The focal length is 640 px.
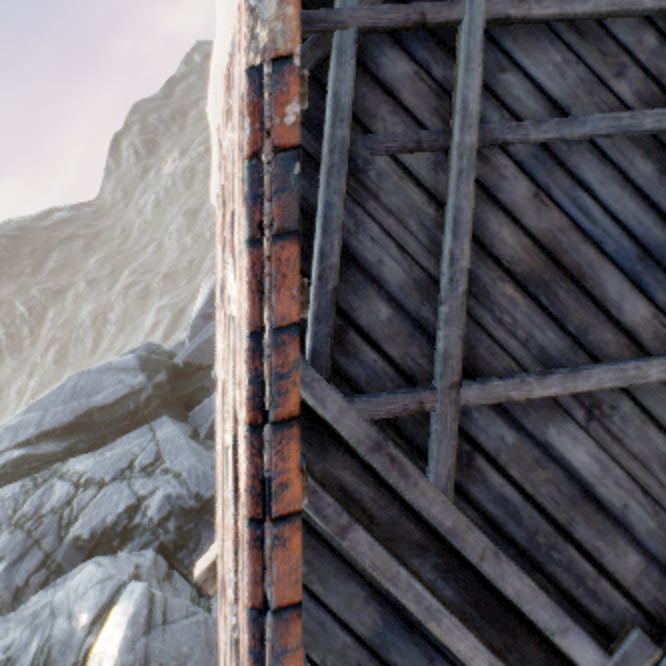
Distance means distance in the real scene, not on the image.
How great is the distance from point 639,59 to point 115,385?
2210 cm

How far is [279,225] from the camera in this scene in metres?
1.49

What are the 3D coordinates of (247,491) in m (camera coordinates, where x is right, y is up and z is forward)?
(-0.21, -0.37, 1.59)

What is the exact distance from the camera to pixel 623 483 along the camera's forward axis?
2.45 meters

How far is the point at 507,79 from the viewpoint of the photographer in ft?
7.45

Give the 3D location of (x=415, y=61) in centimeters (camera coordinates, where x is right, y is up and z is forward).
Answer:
(29, 97, 220)

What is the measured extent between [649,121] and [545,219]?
0.53 meters

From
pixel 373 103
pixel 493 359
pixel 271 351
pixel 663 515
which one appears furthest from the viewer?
pixel 663 515

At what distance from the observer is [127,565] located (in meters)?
13.6

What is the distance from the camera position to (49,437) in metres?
20.9

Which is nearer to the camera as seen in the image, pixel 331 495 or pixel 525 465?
pixel 331 495

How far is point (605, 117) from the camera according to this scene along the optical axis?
2.33 meters

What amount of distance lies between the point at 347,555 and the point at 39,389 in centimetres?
7402

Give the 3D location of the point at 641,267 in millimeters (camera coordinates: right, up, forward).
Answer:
(1109, 256, 2413)

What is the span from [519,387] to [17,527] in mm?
18465

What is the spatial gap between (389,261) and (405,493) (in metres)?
0.78

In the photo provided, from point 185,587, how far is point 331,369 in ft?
47.0

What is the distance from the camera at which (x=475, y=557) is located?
2.32 metres

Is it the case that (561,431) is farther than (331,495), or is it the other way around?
(561,431)

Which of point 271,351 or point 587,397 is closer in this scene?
point 271,351

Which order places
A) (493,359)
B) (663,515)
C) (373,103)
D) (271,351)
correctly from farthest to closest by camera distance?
(663,515)
(493,359)
(373,103)
(271,351)

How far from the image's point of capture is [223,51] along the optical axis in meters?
3.17

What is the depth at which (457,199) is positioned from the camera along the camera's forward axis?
2224 mm
